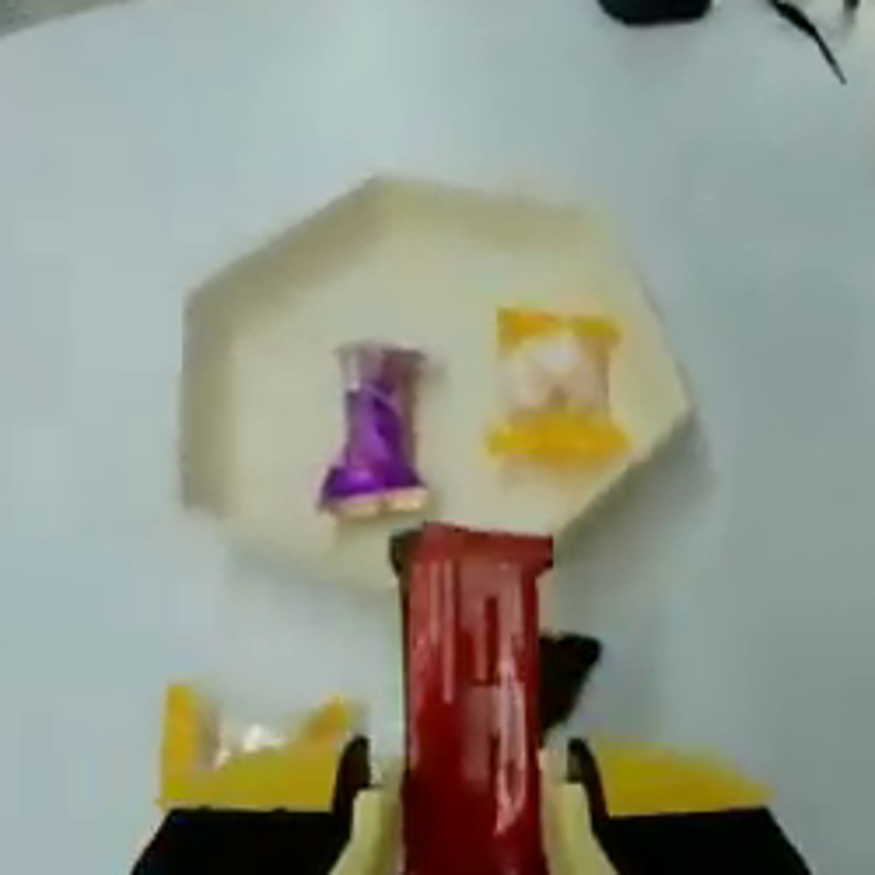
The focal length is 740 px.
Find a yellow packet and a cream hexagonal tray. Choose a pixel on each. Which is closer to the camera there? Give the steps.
Yellow packet: at (554, 386), depth ≈ 29.3 cm
Cream hexagonal tray: at (239, 355), depth ≈ 33.1 cm
Comparison: 29.3 < 33.1
Answer: yellow packet
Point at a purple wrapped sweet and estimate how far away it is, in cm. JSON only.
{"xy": [372, 425], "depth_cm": 28.2}
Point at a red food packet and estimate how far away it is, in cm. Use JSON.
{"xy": [470, 698], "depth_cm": 13.6}
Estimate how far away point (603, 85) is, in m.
0.449
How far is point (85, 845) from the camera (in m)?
0.220
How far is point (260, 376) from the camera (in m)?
0.326
